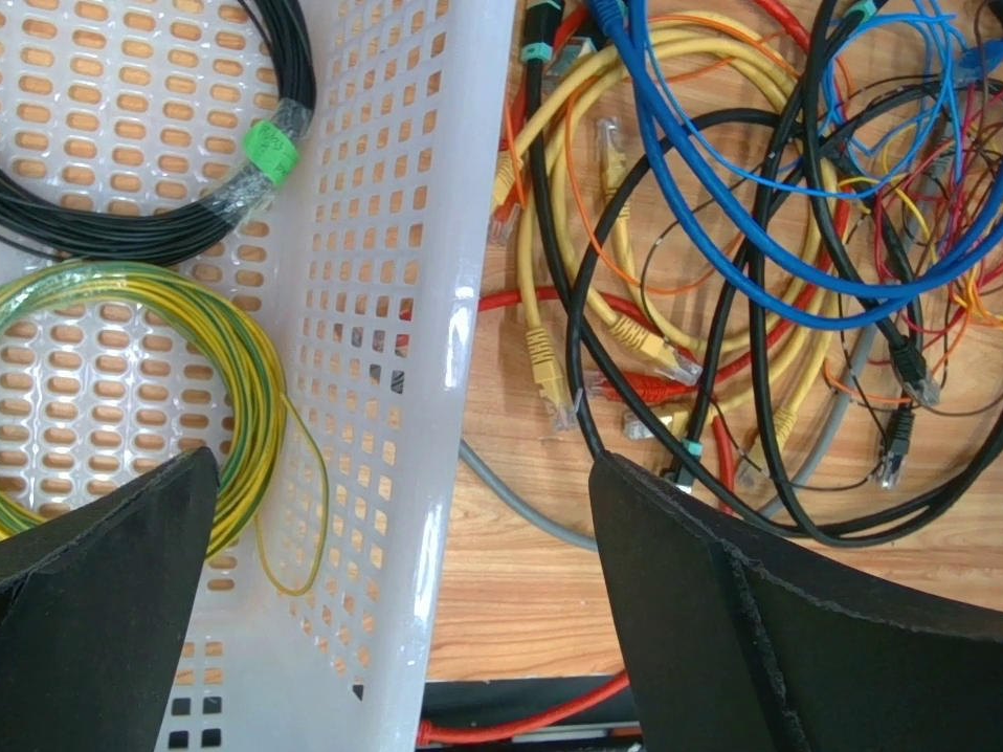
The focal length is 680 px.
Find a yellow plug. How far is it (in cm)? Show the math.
Position in the image: (548, 373)
Edge pixels: (530, 329), (569, 427)
Apparent size = √((569 - 530)² + (427 - 329)²) = 105 px
Actual size ≈ 4.4 cm
Depth = focal length × actual size / apparent size = 680 × 4.4 / 105 = 28.5 cm
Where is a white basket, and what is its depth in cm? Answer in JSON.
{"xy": [115, 97], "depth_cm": 24.2}
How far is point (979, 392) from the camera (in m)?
0.38
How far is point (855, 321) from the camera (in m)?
0.31
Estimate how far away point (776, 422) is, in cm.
33.7
